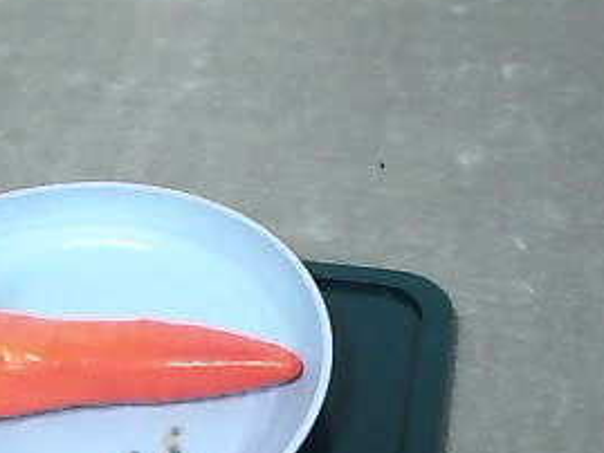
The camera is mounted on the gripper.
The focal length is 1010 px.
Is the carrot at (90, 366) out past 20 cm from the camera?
yes
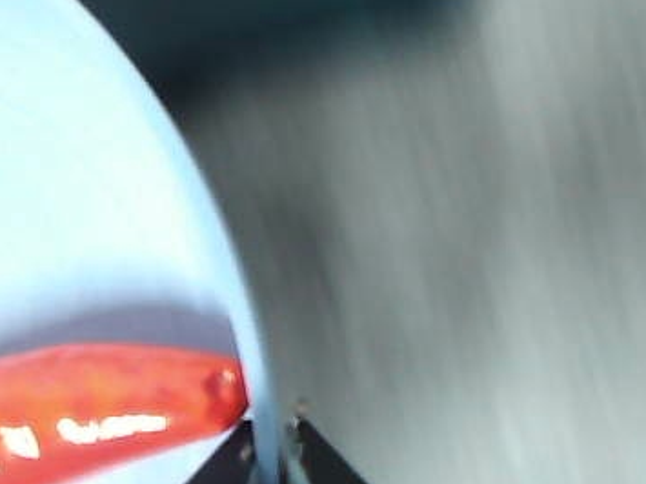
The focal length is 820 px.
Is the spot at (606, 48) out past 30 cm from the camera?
no
